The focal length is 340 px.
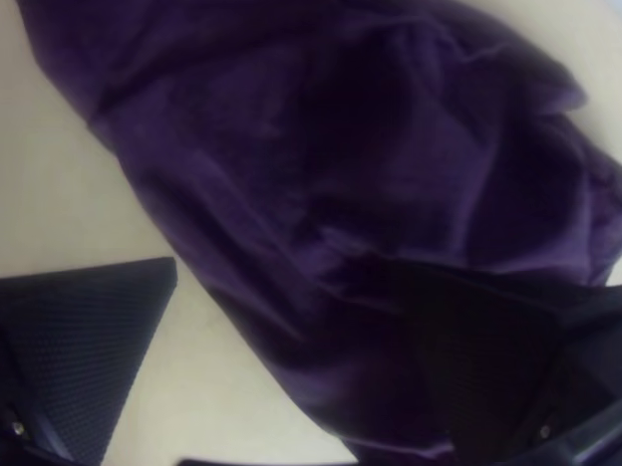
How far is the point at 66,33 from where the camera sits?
15.6cm

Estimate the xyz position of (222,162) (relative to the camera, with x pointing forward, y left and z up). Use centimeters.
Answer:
(13.9, 3.7, 2.9)

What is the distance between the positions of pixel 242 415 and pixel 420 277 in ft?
0.472

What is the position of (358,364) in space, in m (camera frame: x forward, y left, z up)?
(0.122, -0.018, -0.050)

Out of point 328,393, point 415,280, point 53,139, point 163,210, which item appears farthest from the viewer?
point 53,139

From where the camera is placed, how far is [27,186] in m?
0.178

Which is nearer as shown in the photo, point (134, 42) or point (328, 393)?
point (328, 393)

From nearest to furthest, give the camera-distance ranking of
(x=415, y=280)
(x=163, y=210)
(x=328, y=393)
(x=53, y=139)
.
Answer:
(x=415, y=280) → (x=328, y=393) → (x=163, y=210) → (x=53, y=139)

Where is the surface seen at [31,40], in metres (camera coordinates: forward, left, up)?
(0.172, 0.225, 0.145)

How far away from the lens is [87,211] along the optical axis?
17.5cm

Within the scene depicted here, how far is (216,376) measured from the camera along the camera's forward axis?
0.176 metres

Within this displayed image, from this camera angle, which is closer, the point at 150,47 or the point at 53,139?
the point at 150,47

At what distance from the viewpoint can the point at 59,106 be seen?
0.173m

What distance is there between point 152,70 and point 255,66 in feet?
0.193

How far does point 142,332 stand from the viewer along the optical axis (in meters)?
0.086

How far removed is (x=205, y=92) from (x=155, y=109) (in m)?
0.029

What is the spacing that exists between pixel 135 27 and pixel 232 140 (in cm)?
10.4

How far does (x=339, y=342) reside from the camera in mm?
125

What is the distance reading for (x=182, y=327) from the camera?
0.576 feet

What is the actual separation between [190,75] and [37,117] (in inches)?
5.49

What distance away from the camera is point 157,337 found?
0.177m

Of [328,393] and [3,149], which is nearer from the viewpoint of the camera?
[328,393]

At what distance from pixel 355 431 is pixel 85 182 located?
19.7 centimetres
